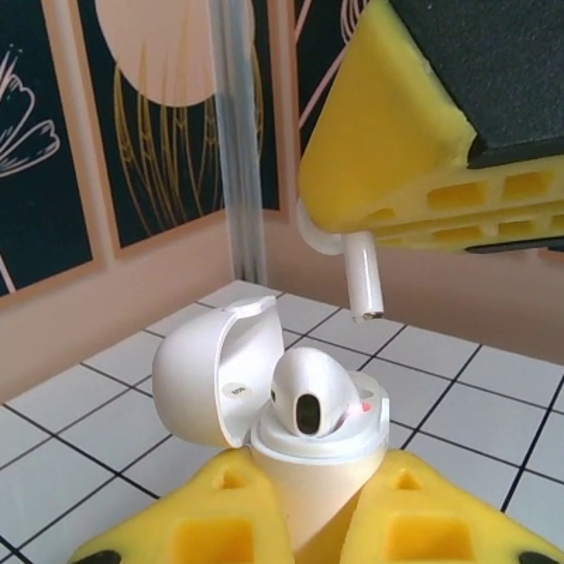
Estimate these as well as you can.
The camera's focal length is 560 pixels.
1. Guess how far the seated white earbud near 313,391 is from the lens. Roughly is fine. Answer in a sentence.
Looking through the camera, the seated white earbud near 313,391 is about 0.08 m away.
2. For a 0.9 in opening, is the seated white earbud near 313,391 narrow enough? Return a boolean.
true
